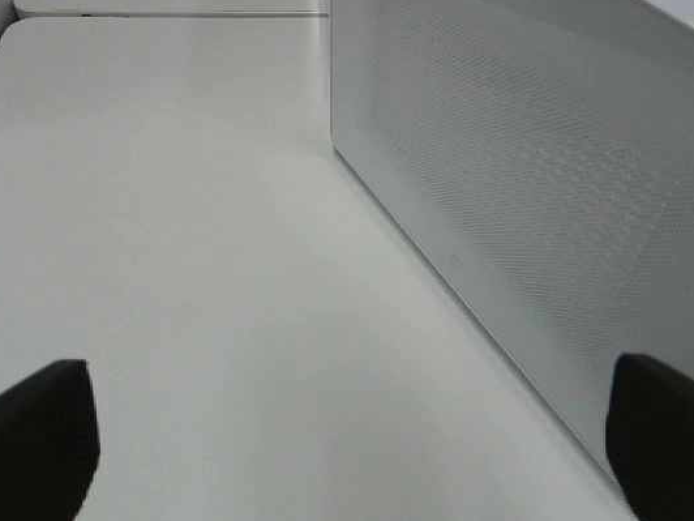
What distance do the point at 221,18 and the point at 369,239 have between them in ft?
1.13

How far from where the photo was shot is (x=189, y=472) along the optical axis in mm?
372

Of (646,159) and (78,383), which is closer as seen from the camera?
(78,383)

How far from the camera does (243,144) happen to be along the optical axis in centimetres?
55.1

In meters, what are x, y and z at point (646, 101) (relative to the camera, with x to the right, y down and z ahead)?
(0.113, -0.060, 0.241)

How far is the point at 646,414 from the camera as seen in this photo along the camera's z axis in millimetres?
109

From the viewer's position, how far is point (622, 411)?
0.382ft

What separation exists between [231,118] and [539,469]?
0.38 m

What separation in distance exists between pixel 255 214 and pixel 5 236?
0.601ft

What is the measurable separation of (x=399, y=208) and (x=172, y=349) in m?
0.19

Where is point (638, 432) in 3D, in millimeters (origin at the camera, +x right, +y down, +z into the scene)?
(50, 29, 111)

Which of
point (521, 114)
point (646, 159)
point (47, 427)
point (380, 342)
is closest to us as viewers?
point (47, 427)

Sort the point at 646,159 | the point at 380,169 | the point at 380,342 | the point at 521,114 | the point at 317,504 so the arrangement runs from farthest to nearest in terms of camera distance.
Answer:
the point at 380,169 → the point at 380,342 → the point at 317,504 → the point at 521,114 → the point at 646,159

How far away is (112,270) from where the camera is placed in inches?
18.26

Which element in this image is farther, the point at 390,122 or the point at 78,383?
the point at 390,122

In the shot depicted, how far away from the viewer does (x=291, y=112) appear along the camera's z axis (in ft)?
1.89

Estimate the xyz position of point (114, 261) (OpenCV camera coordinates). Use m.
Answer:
(-0.168, 0.001, 0.470)

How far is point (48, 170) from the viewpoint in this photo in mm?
532

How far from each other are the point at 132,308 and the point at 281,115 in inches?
8.91

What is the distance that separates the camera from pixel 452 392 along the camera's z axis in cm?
40.1

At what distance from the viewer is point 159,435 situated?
385mm

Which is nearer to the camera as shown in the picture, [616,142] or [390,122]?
[616,142]

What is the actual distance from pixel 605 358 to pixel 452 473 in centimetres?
11.0
